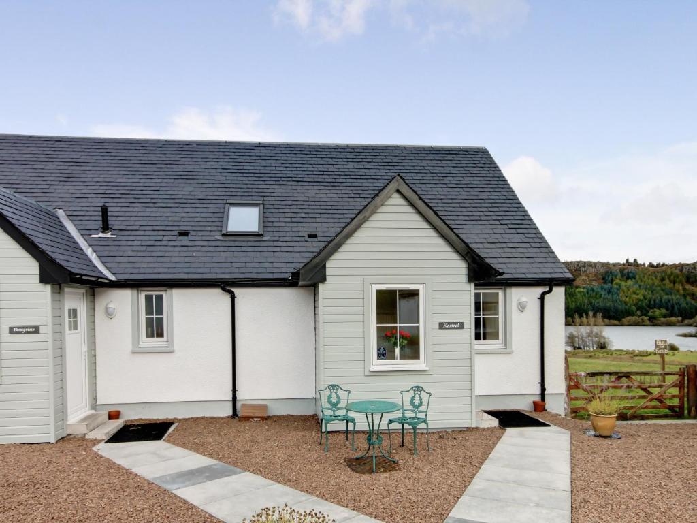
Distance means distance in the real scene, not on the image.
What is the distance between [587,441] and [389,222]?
213 inches

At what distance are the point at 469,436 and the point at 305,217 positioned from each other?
6.56 meters

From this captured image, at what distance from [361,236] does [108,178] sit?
783 cm

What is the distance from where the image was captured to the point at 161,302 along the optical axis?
33.2 feet

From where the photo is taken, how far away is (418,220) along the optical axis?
8961 millimetres

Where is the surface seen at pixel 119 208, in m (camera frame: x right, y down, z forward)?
(-5.83, -1.36, 11.40)

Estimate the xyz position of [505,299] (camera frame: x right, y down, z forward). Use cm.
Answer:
(381, 92, 1088)

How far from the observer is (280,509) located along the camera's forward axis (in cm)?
497

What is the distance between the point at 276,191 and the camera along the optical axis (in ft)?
41.0

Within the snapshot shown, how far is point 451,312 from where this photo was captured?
29.4ft

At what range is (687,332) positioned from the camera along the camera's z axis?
68.0 feet

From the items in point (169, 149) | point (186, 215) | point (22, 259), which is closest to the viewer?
point (22, 259)

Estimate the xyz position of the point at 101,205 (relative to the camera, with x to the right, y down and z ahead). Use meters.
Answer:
(-6.18, -1.39, 11.19)

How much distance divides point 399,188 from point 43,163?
10088 mm

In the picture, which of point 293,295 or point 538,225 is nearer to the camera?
point 293,295

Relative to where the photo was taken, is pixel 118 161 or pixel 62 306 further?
pixel 118 161

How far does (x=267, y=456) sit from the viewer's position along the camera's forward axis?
7223 mm

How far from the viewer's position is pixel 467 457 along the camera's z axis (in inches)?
285

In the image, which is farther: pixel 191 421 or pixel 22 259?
pixel 191 421

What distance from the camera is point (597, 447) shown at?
25.4 ft

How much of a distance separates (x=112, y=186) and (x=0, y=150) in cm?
353

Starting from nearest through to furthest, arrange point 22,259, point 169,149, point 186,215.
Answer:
1. point 22,259
2. point 186,215
3. point 169,149

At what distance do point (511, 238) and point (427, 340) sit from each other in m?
4.63
